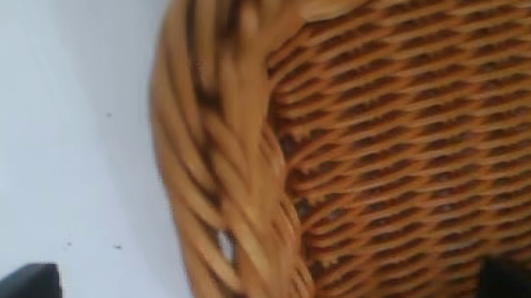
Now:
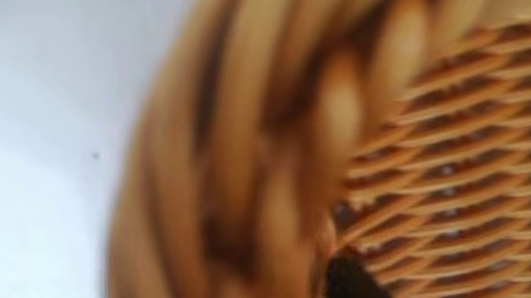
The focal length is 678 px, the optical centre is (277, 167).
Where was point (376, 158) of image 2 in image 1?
[308, 103]
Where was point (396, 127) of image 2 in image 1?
[320, 81]
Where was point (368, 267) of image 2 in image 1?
[311, 184]
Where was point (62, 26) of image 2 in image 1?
[80, 27]
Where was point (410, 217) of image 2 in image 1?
[337, 145]
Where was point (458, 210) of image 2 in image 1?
[371, 139]
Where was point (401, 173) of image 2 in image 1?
[327, 114]
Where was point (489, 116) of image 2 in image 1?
[386, 69]
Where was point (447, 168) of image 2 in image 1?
[360, 108]
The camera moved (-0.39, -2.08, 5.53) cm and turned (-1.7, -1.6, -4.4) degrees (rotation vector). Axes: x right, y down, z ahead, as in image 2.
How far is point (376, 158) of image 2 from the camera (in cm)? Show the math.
Match in image 1: (308, 103)
Lens distortion: small
Corrected for the turn = (308, 103) rotated by (1.7, 1.6, 4.4) degrees = (333, 86)
Disparity in y = 86 - 158 = -72 px
Pixels from centre = 86 - 167 = -81 px
Depth = (focal length * move down - pixels from centre * move ahead) / disparity = (678 * (-2.08) - (-81) * 5.53) / (-72) = (-1410.24 - (-447.93)) / (-72) = -962.31 / (-72) = 13.4 cm
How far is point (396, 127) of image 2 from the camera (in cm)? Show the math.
Match in image 1: (320, 81)
Lens distortion: small
Corrected for the turn = (320, 81) rotated by (1.7, 1.6, 4.4) degrees = (347, 65)
Disparity in y = 65 - 127 = -62 px
Pixels from centre = 65 - 167 = -102 px
Depth = (focal length * move down - pixels from centre * move ahead) / disparity = (678 * (-2.08) - (-102) * 5.53) / (-62) = (-1410.24 - (-564.06)) / (-62) = -846.18 / (-62) = 13.6 cm
